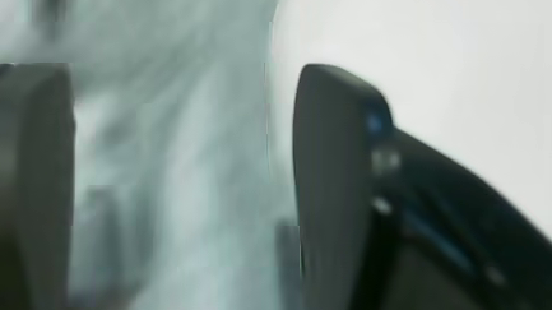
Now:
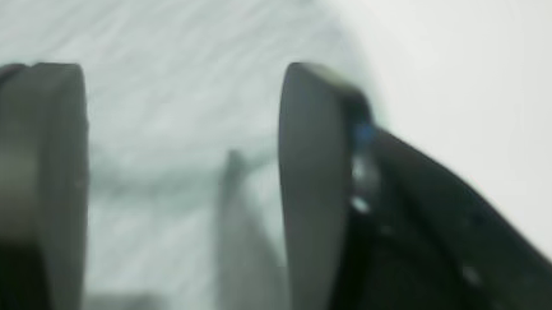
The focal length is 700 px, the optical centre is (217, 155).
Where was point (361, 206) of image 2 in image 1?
on the gripper
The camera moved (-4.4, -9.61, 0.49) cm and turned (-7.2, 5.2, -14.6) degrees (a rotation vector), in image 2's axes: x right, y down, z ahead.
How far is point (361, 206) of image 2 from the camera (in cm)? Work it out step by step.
Match in image 1: it moves with the camera, so can't triangulate
Estimated depth ≈ 8.4 cm
